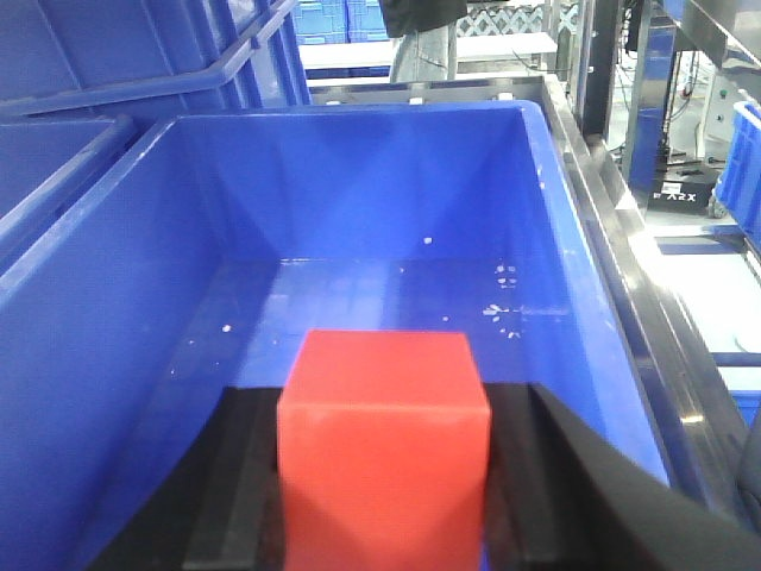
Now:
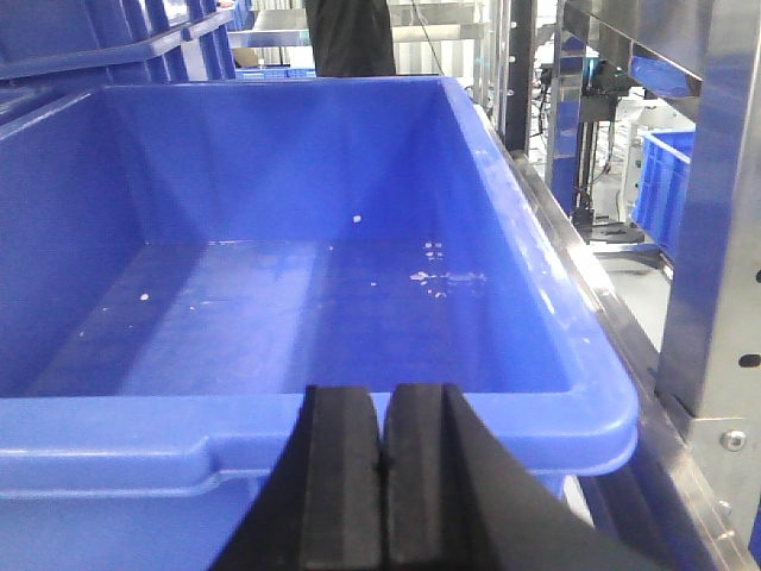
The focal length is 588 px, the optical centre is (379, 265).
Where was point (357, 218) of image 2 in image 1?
[428, 239]
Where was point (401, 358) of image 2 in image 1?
hidden
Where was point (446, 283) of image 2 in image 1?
[519, 320]
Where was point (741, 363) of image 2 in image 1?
out of view
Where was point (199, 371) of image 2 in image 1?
hidden
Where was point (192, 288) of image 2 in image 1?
[269, 319]
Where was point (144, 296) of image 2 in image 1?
[226, 328]
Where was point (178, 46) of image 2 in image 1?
[248, 60]
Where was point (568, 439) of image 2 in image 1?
out of view
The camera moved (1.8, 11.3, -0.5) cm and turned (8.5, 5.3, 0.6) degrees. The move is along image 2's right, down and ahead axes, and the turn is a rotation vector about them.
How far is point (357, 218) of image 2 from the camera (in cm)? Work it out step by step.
Match in image 1: (428, 239)
Lens distortion: small
Corrected for the turn = (428, 239) rotated by (-8.5, -5.3, -0.6) degrees = (374, 326)
Shift in y = 326 - 218 = 108 px
Pixels from centre = 326 - 265 = 61 px
Depth = (focal length * move down - pixels from centre * move ahead) / shift = (588 * 11.3 - 61 * (-0.5)) / 108 = (6644.4 - (-30.5)) / 108 = 6674.9 / 108 = 61.8 cm
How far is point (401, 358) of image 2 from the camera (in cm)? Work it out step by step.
Match in image 1: hidden, so can't triangulate
Estimated depth ~ 44.4 cm
